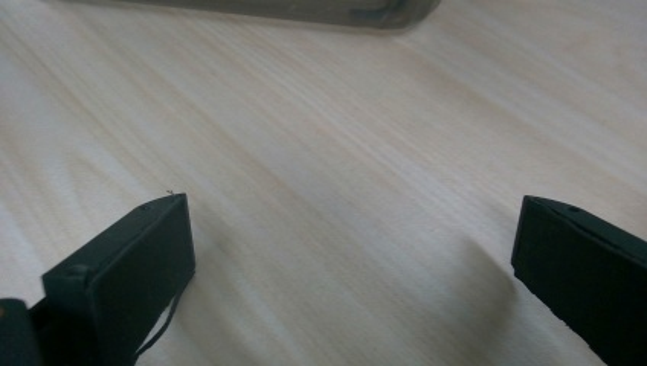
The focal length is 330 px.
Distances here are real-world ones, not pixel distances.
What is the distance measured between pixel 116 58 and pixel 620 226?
19.5cm

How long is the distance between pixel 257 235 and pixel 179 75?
75 mm

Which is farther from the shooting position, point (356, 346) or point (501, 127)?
point (501, 127)

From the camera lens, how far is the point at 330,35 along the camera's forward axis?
0.478 feet

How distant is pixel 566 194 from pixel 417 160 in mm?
53

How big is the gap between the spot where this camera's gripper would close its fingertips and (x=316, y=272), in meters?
0.025

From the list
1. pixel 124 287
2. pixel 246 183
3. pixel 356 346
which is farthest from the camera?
pixel 246 183

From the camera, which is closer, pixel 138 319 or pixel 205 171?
pixel 138 319

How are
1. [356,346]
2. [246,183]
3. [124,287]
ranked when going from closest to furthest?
[124,287] → [356,346] → [246,183]

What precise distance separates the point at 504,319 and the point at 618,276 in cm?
4.3

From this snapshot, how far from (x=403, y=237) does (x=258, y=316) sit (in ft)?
0.164

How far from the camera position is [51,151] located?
0.113 meters

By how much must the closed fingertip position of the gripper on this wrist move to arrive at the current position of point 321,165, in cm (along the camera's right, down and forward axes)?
(-0.9, -1.5, 0.4)

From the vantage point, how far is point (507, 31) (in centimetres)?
15.2

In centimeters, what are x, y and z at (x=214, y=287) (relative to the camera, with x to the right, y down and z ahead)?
(-3.1, 3.0, 9.6)

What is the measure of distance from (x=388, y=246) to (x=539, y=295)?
4.1 cm

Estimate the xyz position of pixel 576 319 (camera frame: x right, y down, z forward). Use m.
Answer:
(0.052, 0.028, 0.068)

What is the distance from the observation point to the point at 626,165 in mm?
120

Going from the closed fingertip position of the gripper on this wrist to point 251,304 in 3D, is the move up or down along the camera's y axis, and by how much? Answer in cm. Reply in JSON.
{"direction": "down", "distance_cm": 2.6}

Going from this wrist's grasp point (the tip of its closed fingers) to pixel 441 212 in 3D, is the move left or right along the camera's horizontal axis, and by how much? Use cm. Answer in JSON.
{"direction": "right", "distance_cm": 3.1}

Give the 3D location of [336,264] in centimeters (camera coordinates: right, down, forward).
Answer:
(0.4, 2.5, 10.1)

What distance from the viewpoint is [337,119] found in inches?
4.94

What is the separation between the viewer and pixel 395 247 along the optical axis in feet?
0.341

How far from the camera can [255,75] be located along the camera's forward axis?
13.3 cm

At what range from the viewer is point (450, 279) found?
3.95 inches

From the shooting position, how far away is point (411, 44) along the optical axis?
0.476ft

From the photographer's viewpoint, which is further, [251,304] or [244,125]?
[244,125]
